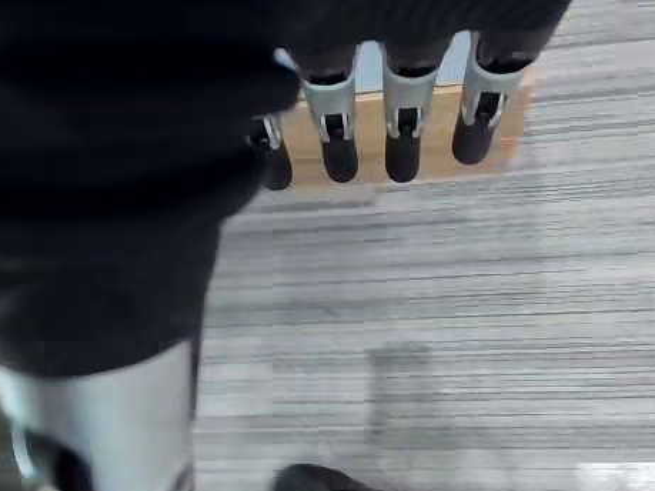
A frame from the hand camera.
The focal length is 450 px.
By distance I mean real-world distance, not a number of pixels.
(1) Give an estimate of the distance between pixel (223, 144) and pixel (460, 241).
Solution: 55.8 cm
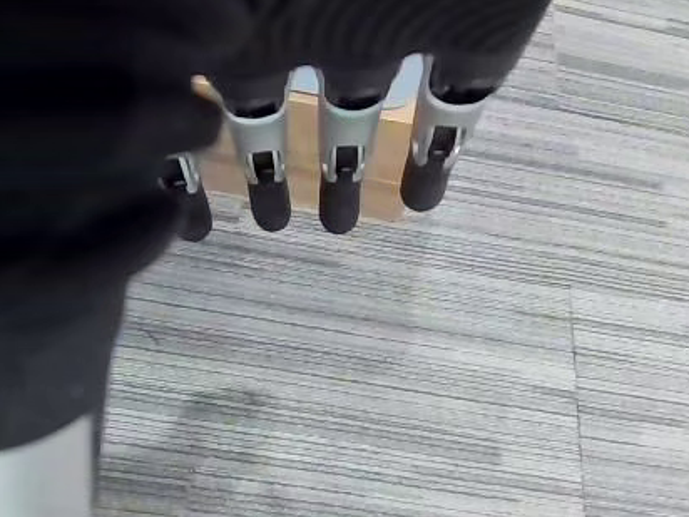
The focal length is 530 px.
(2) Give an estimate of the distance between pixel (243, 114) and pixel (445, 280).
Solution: 50.6 cm
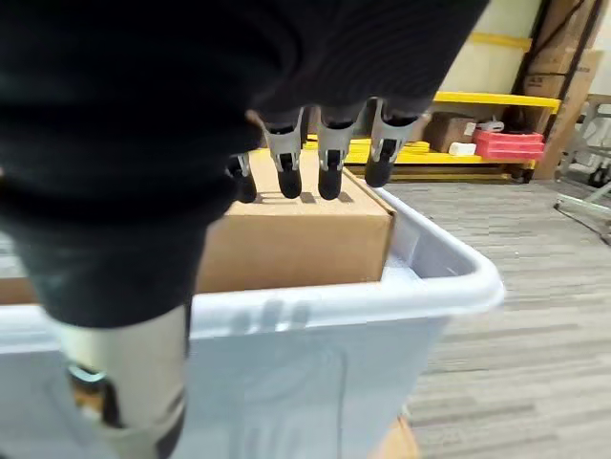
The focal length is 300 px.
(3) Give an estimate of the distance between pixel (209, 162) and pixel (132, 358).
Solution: 4.7 cm
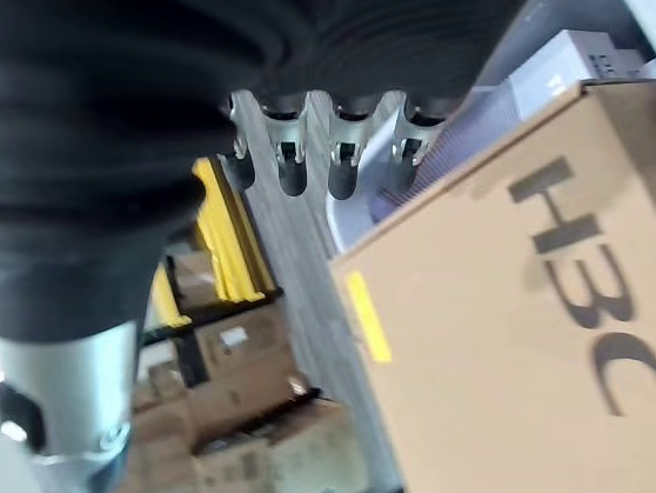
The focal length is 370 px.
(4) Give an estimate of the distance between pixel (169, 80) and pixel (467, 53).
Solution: 6.4 cm
